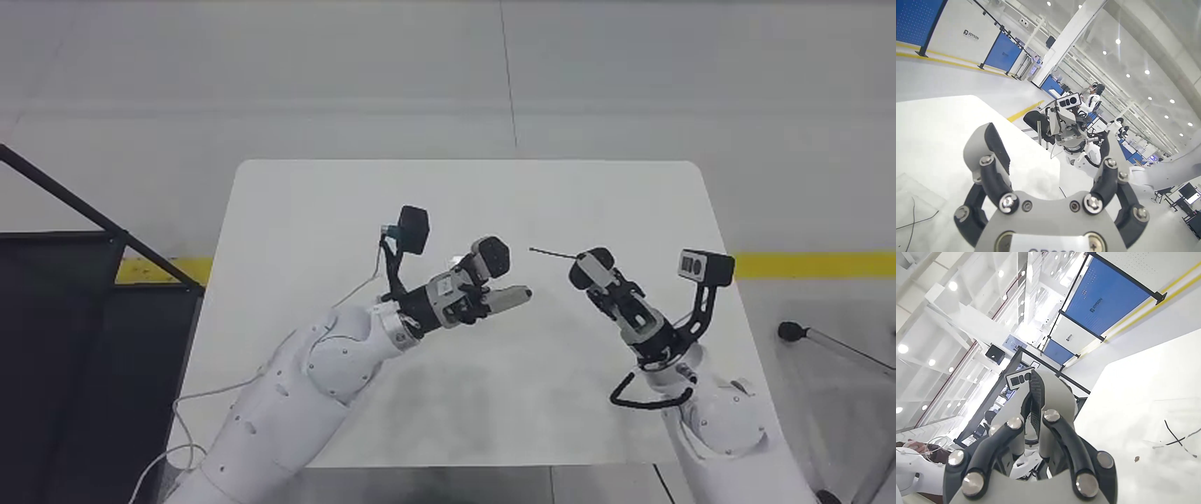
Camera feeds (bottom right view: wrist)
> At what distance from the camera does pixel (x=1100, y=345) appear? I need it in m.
3.126 metres
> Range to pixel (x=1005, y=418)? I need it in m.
0.092 metres
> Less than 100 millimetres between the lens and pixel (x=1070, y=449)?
Yes
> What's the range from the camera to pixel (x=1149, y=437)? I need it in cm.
35.7 centimetres
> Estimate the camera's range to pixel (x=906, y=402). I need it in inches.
128.9 inches
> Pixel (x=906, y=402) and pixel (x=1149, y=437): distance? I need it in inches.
181.3 inches
